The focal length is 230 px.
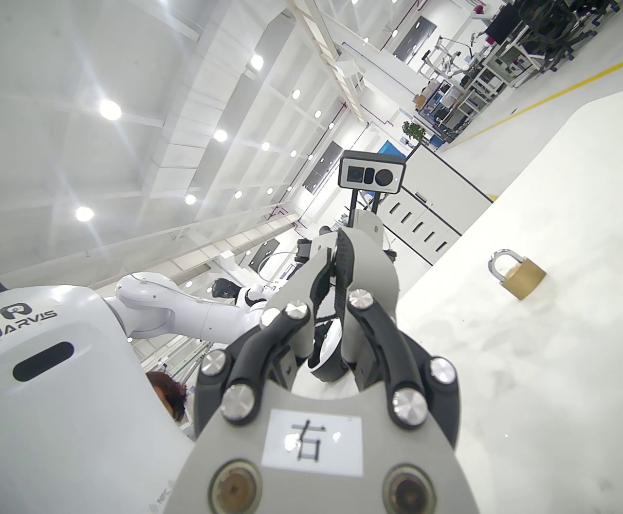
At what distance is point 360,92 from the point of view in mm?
5895

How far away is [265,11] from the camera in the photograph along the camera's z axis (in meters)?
2.962

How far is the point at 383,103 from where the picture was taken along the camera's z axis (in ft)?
18.910

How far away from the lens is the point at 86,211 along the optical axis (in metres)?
2.952

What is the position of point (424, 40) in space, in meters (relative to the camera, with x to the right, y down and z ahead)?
(2.594, -4.849, 5.348)

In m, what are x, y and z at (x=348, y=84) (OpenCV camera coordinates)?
(0.757, -3.569, 5.177)

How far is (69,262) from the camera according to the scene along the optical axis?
10.142ft

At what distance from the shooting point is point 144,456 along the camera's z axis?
28.2cm

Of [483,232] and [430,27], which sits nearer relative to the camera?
[483,232]

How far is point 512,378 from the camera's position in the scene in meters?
0.221

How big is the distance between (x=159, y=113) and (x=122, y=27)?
3.336ft

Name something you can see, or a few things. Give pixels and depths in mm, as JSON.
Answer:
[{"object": "brass padlock", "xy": [519, 274], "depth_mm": 274}, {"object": "bare bench", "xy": [559, 194], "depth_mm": 331}]

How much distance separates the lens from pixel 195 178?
4.211 m

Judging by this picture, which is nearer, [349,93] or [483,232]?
[483,232]

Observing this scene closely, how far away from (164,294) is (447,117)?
239.68 inches

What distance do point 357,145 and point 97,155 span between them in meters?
5.436

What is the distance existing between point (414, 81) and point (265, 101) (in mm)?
2893

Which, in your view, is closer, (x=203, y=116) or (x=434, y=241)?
(x=434, y=241)
